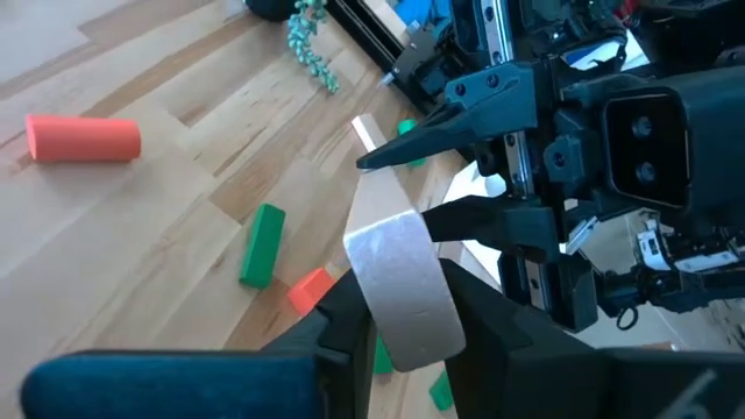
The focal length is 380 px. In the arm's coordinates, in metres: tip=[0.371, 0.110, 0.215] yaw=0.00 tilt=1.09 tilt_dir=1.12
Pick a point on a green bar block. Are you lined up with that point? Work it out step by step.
Green bar block: pixel (262, 249)
Spot straight below the gripper: (179, 381)
Error right in the picture ≈ 0.036 m
Error up in the picture ≈ 0.108 m
Picture right, in the arm's axes = (cos(yaw), sin(yaw)) = (cos(0.00), sin(0.00)) = (1.000, 0.000)
Picture up, in the arm's axes = (-sin(yaw), cos(yaw)) = (0.000, 1.000)
Move = error right × picture right + error up × picture up = 0.036 × (1.000, 0.000) + 0.108 × (0.000, 1.000) = (0.036, 0.108) m
Target = tip + move = (0.371, 0.110) + (0.036, 0.108) = (0.407, 0.218) m
Length of the move = √(0.036² + 0.108²) = 0.114 m
Lined up (within 0.02 m)? 0.114 ≥ 0.02, so no
